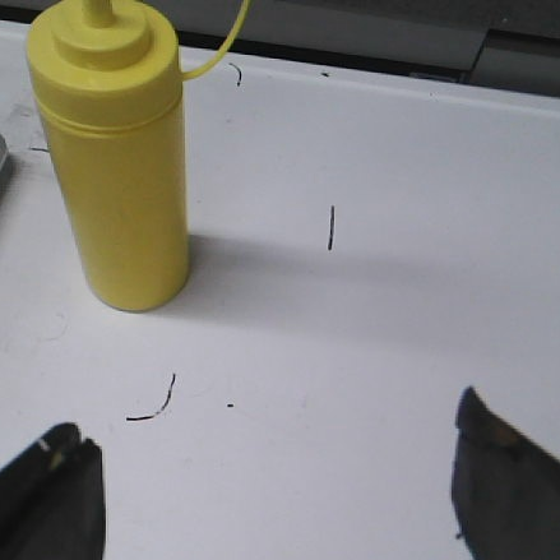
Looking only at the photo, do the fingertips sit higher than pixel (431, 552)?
yes

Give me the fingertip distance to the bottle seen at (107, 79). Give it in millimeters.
180 mm

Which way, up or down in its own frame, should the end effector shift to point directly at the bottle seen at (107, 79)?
up

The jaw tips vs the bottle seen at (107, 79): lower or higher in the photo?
lower

